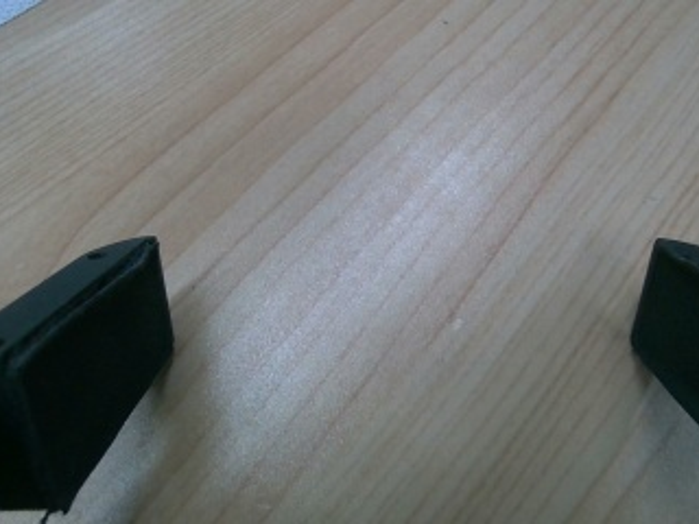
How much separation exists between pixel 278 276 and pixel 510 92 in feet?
0.249

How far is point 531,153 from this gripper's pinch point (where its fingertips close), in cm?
4.1

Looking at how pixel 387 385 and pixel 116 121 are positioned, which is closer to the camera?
pixel 387 385

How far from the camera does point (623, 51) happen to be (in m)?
0.126

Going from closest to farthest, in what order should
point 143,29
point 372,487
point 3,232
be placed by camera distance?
point 372,487, point 3,232, point 143,29

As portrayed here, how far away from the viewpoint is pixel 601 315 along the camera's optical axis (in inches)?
3.86

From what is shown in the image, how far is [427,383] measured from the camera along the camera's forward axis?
3.70 inches

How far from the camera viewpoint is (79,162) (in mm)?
116

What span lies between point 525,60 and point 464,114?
0.026 metres

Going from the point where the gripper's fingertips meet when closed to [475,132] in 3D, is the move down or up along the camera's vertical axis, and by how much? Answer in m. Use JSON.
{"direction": "up", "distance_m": 0.034}

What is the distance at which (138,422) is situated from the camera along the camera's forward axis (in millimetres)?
93

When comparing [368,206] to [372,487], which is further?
[368,206]

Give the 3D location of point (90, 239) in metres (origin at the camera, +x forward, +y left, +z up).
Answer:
(0.108, 0.057, 0.005)

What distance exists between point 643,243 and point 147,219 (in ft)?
0.369

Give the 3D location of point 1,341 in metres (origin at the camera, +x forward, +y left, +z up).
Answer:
(0.056, 0.040, -0.009)

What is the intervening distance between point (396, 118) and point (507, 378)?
67 millimetres

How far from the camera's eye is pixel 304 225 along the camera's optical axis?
10.8cm

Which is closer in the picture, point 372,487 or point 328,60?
point 372,487

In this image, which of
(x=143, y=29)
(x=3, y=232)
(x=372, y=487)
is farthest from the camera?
(x=143, y=29)

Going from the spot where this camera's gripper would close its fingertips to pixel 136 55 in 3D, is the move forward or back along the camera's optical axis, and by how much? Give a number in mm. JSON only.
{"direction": "forward", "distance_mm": 18}

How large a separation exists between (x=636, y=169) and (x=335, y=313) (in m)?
0.081

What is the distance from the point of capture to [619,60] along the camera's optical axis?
125 millimetres

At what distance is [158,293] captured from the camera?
3.24 inches

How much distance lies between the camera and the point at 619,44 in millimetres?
127

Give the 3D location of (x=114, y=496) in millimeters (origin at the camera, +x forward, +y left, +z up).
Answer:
(88, 42, -43)

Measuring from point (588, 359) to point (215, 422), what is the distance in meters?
0.076

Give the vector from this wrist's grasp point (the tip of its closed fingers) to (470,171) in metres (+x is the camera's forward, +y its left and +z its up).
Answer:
(0.001, -0.014, 0.024)
